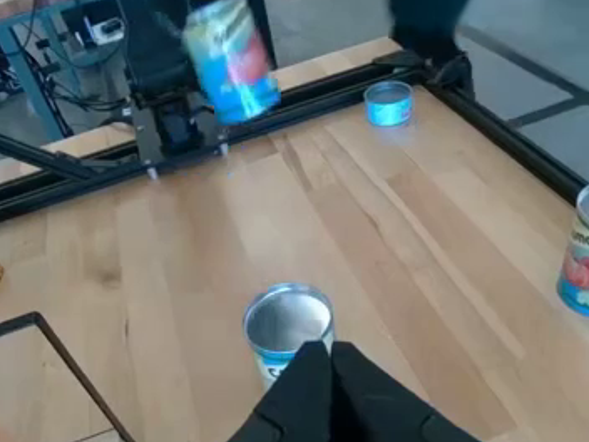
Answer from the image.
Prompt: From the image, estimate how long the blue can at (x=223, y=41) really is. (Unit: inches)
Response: About 4.0 inches.

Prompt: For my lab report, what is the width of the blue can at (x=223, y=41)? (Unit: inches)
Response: About 2.5 inches.

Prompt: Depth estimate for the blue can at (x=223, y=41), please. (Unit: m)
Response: About 0.469 meters.

